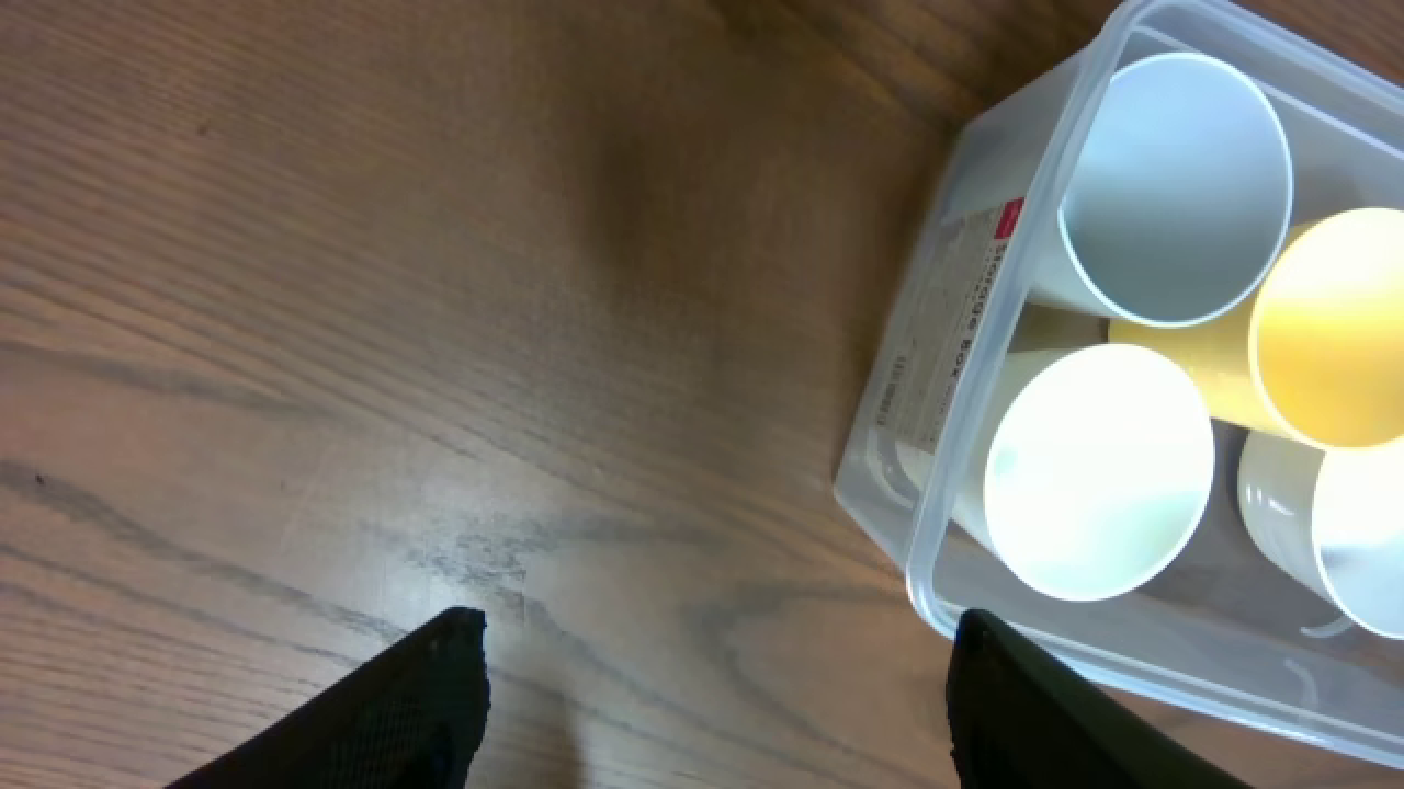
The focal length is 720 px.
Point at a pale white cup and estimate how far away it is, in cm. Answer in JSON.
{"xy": [1089, 472], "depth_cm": 21.3}
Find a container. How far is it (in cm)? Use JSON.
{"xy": [1225, 627], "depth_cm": 32.9}
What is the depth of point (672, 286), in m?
0.268
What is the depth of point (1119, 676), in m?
0.205
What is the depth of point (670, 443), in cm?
27.4
